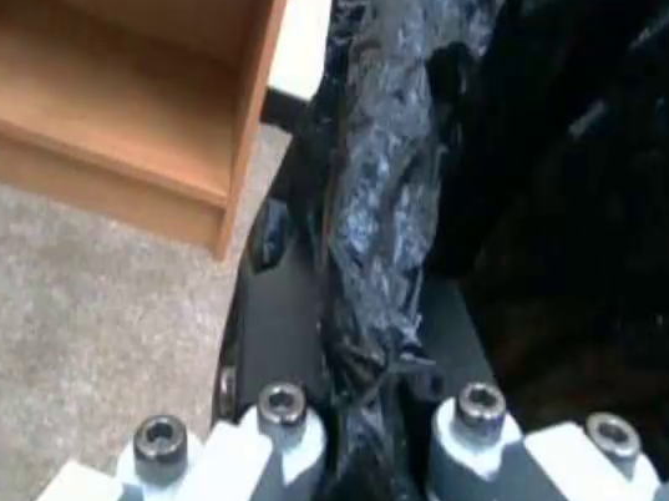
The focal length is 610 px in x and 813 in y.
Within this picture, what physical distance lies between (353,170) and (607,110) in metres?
0.124

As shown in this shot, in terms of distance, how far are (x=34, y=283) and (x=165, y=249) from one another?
15.5cm

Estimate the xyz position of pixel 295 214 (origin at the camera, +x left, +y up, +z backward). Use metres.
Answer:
(0.008, 0.006, -0.132)

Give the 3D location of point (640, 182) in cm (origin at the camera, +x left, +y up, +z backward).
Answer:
(-10.0, 1.7, -20.7)

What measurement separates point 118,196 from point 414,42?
629 mm

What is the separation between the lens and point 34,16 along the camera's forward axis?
0.801 metres

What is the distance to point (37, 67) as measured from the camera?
2.365 ft

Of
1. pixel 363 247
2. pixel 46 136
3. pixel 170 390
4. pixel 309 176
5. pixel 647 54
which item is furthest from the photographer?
pixel 46 136

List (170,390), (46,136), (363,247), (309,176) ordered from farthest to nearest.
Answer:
(46,136) > (170,390) > (309,176) > (363,247)

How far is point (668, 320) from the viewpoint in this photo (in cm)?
22.1

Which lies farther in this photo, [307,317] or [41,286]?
[41,286]

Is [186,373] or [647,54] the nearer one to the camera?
[647,54]

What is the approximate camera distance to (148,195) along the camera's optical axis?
2.273ft

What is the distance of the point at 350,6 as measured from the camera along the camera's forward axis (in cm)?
13.1

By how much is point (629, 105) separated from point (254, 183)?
28.12 inches

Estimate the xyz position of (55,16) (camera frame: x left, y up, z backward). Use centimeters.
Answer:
(38.8, 24.5, -82.4)

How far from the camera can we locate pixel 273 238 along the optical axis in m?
0.131

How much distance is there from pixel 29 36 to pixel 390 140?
2.595 ft

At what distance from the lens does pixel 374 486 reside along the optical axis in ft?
0.295

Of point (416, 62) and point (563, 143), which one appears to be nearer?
point (416, 62)

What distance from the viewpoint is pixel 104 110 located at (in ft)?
2.346

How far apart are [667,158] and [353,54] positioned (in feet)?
0.430

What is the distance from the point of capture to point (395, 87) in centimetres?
11.4
